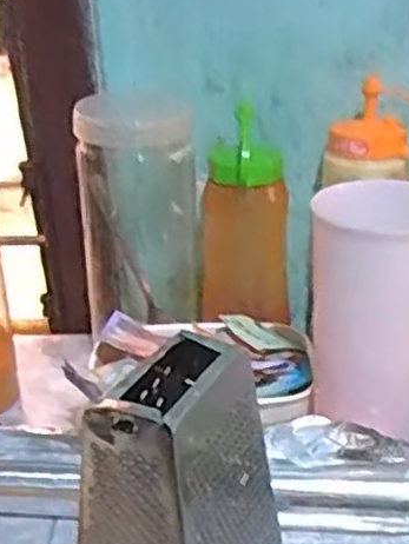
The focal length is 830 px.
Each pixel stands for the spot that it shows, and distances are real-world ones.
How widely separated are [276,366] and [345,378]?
2.68 inches

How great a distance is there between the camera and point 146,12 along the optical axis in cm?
65.7

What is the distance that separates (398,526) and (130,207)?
343 millimetres

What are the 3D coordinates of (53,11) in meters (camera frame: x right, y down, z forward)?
(-0.115, -0.198, 0.670)

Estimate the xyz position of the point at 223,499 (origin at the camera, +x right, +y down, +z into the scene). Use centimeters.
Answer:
(0.9, 11.3, 40.2)

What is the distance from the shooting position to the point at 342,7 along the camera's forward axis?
660mm

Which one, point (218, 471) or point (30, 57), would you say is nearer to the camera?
point (218, 471)

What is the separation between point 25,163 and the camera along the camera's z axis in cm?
79.9

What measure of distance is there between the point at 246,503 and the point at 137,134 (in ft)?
0.994

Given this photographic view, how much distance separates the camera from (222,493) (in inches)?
15.73

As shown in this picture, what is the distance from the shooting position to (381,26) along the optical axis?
66.4 centimetres

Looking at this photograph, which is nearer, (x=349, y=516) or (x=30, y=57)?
(x=349, y=516)

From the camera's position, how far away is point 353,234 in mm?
477

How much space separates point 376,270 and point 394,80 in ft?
0.789

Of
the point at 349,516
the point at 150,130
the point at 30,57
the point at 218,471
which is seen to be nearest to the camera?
the point at 218,471

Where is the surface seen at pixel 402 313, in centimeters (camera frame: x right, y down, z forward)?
(12.2, 2.6, 51.1)

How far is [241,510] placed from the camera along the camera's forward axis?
1.393ft

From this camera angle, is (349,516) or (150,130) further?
(150,130)

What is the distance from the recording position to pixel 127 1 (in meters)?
0.653

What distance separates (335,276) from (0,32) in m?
0.405

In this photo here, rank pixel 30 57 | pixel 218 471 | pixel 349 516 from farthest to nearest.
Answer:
1. pixel 30 57
2. pixel 349 516
3. pixel 218 471

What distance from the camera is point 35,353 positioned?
0.735 m

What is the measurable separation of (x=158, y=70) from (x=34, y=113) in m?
0.121
